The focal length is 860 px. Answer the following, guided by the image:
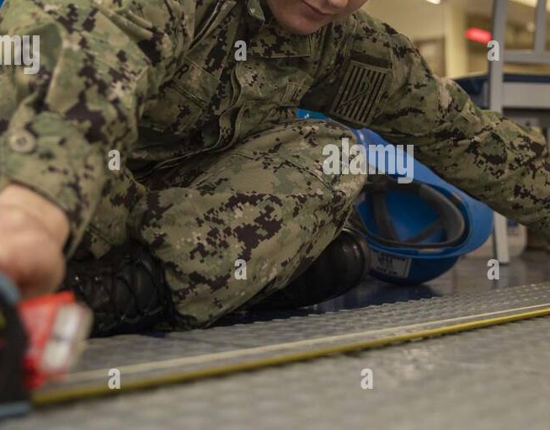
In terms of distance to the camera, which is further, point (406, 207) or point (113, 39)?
point (406, 207)

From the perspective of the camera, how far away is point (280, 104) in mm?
1536

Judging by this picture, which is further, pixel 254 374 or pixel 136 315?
pixel 136 315

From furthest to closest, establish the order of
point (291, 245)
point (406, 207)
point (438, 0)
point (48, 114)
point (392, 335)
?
point (438, 0), point (406, 207), point (291, 245), point (392, 335), point (48, 114)

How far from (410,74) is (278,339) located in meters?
0.64

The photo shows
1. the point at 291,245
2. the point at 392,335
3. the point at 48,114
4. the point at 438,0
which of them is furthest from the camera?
the point at 438,0

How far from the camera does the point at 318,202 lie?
4.75ft

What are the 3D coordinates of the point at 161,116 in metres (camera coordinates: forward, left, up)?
(1.40, 0.18, 0.16)

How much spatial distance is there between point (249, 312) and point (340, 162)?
1.10 feet

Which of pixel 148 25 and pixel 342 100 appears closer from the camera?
pixel 148 25

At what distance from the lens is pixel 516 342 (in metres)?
1.15

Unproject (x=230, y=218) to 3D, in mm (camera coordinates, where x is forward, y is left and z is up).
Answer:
(1345, 68, -5)

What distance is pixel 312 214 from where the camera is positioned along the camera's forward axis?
1.44 m

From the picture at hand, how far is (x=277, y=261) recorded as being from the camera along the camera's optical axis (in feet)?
4.56

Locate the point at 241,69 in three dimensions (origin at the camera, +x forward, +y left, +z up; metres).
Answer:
(1.43, 0.05, 0.24)

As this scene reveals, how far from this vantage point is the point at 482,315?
1.39m

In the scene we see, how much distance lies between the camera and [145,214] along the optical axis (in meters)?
1.32

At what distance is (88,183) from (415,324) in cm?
63

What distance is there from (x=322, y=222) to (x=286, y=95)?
0.78ft

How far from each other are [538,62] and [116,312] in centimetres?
202

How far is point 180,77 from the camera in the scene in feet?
4.42

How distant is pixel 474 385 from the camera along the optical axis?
2.90 ft

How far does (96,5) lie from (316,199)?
58cm
